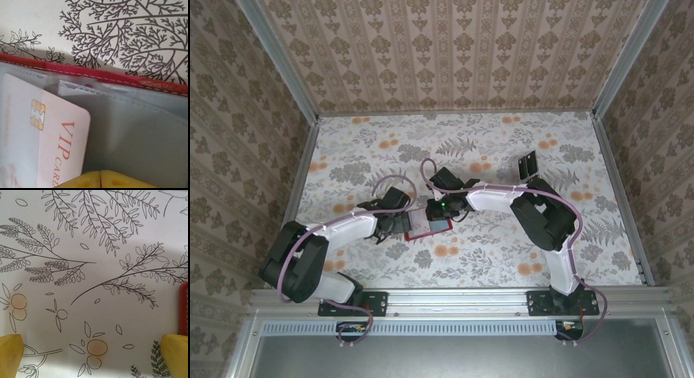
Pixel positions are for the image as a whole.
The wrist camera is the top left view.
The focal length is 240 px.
[INFO] more distant of the pale credit card at 56,134 / the point at 69,184: the pale credit card at 56,134
[INFO] d(the pale credit card at 56,134, the point at 112,33): 4.8 cm
[INFO] the point at 148,69 observed depth: 8.5 cm
